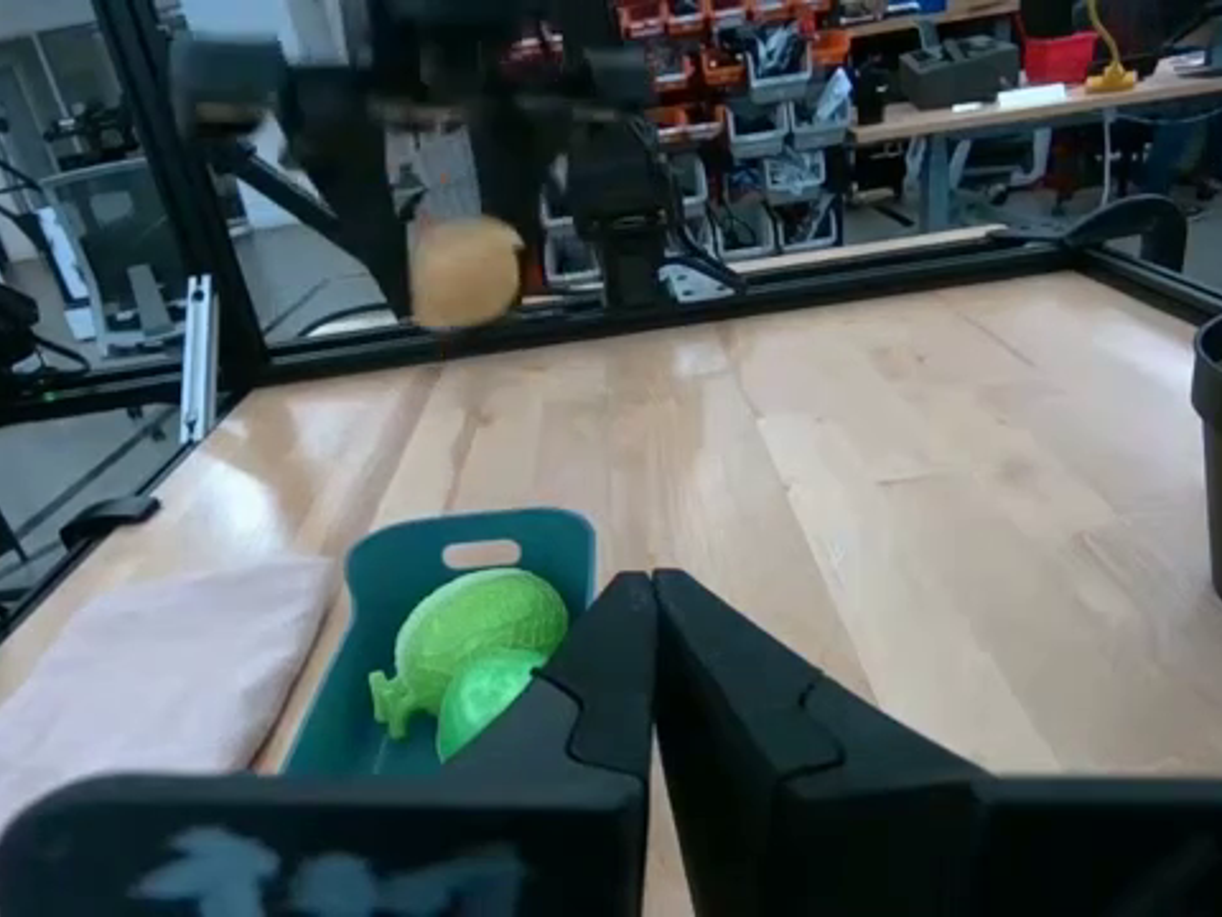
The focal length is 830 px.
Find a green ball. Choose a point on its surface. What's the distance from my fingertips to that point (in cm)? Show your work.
Where the fingertips would meet: pixel (647, 605), depth: about 10.9 cm
Green ball: pixel (497, 673), depth: about 27.9 cm
Ahead = object depth - fingertip depth = 27.9 - 10.9 = 17.0 cm
Right of the fingertips: about -3.4 cm
Down from the fingertips: about 5.2 cm
Total distance = sqrt(ahead^2 + right^2 + down^2) = sqrt(17.0^2 + (-3.4)^2 + 5.2^2) = 18.1 cm
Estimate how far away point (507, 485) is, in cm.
50.3
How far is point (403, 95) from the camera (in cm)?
30.1
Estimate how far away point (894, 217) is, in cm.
332.6
